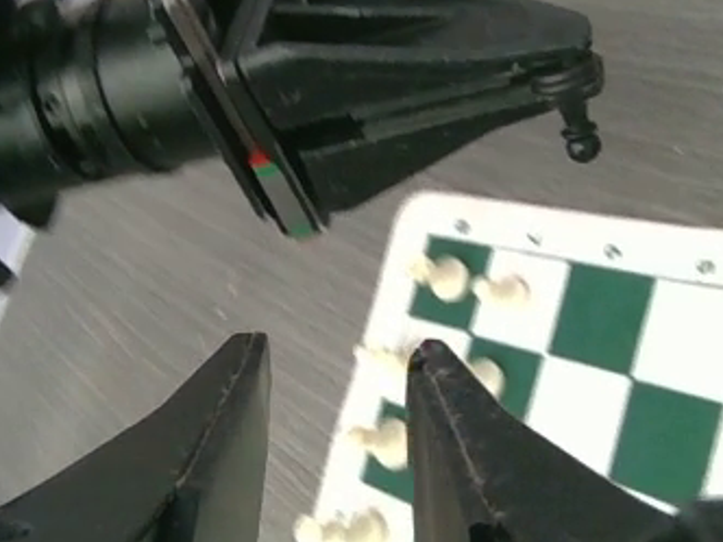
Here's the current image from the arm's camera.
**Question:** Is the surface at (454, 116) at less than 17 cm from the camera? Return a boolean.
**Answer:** false

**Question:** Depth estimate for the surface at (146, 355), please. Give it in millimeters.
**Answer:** 542 mm

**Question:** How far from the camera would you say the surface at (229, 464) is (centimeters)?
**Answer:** 10.1 cm

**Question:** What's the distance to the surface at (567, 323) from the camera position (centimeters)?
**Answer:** 35.8 cm

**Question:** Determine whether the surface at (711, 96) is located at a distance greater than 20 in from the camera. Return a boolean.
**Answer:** false

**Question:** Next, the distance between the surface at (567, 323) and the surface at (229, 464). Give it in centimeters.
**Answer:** 27.3 cm

